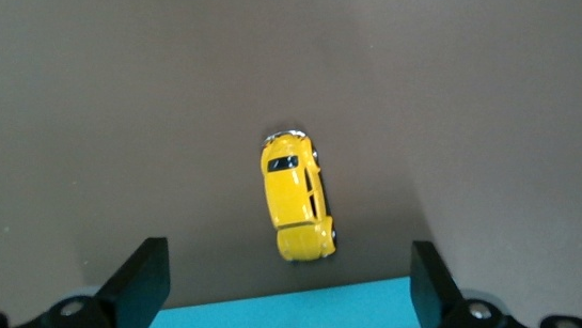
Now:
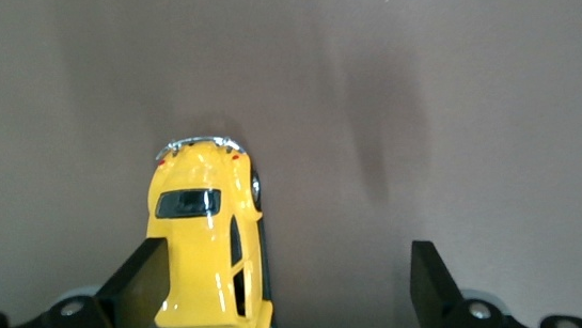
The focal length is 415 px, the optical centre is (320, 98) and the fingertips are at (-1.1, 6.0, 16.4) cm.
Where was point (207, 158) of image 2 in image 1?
[288, 141]
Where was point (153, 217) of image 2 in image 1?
[266, 172]
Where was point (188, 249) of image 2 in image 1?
[284, 187]
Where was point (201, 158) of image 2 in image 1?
[285, 142]
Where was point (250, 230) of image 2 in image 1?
[314, 175]
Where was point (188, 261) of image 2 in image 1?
[285, 193]
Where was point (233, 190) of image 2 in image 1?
[304, 156]
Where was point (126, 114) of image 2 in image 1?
[242, 124]
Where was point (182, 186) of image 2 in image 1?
[278, 156]
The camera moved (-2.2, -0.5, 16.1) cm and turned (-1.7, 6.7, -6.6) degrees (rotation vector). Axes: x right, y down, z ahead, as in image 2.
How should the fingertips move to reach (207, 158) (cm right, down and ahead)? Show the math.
In image 1: (288, 141)
Lens distortion: small
With the camera's turn undone = (288, 141) rotated by (1.7, -6.7, 6.6) degrees = (235, 122)
Shift in y = 122 - 158 = -36 px
Pixels from centre = 122 - 98 = 24 px
Depth = (focal length * move down - pixels from centre * move ahead) / shift = (415 * (-0.5) - 24 * 16.1) / (-36) = (-207.5 - 386.4) / (-36) = -593.9 / (-36) = 16.5 cm
Right of the camera = (x - centre x) * depth / focal length = (207 - 320) * 16.5 / 415 = -4.5 cm
Down from the camera = (y - centre y) * depth / focal length = (158 - 98) * 16.5 / 415 = 2.4 cm
From the fingertips = (right, down, depth) - fingertips = (-4.5, 2.4, 16.5) - (-1.1, 6.0, 16.4) = (-3.4, -3.6, 0.1) cm
Between the fingers? no
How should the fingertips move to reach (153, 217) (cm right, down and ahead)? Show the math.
In image 1: (266, 172)
Lens distortion: small
With the camera's turn undone = (266, 172) rotated by (1.7, -6.7, 6.6) degrees = (208, 151)
Shift in y = 151 - 217 = -66 px
Pixels from centre = 151 - 98 = 53 px
Depth = (focal length * move down - pixels from centre * move ahead) / shift = (415 * (-0.5) - 53 * 16.1) / (-66) = (-207.5 - 853.3) / (-66) = -1060.8 / (-66) = 16.1 cm
Right of the camera = (x - centre x) * depth / focal length = (153 - 320) * 16.1 / 415 = -6.5 cm
Down from the camera = (y - centre y) * depth / focal length = (217 - 98) * 16.1 / 415 = 4.6 cm
From the fingertips = (right, down, depth) - fingertips = (-6.5, 4.6, 16.1) - (-1.1, 6.0, 16.4) = (-5.4, -1.4, -0.3) cm
Between the fingers? no
